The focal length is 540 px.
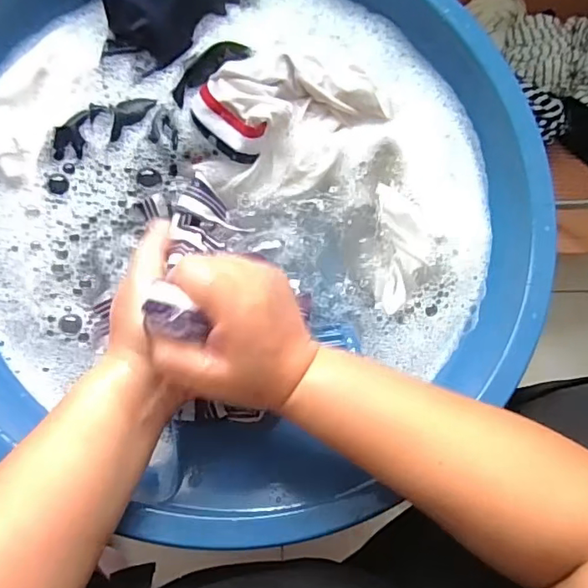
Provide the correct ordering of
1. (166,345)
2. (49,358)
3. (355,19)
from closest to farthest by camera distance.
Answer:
1. (166,345)
2. (49,358)
3. (355,19)

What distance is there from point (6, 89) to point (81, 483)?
0.321m

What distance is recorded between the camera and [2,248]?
42.9 cm

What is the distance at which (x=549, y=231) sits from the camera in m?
0.433

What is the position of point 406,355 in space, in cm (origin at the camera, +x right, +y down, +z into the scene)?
(9.7, 5.5, 45.0)

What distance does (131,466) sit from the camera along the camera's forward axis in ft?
1.025

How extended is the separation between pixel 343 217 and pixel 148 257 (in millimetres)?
185

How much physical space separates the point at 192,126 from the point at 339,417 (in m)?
0.278

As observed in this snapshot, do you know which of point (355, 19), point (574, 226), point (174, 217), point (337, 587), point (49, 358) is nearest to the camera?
point (337, 587)

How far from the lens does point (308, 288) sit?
0.448 metres

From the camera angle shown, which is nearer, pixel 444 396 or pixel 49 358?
pixel 444 396

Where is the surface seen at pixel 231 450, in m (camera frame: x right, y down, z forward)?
(-0.045, 0.116, 0.384)

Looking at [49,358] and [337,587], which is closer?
[337,587]

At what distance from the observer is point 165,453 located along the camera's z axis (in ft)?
1.307

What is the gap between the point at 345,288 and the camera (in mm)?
454

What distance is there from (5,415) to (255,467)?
175mm

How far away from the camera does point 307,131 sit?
47.4 cm

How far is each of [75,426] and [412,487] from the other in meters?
0.191

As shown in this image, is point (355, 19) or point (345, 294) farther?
point (355, 19)

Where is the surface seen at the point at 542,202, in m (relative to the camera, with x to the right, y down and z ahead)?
(0.203, -0.071, 0.441)

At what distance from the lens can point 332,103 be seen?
0.472m

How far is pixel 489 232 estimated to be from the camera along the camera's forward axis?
47.1 centimetres

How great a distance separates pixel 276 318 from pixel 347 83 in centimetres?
25.3
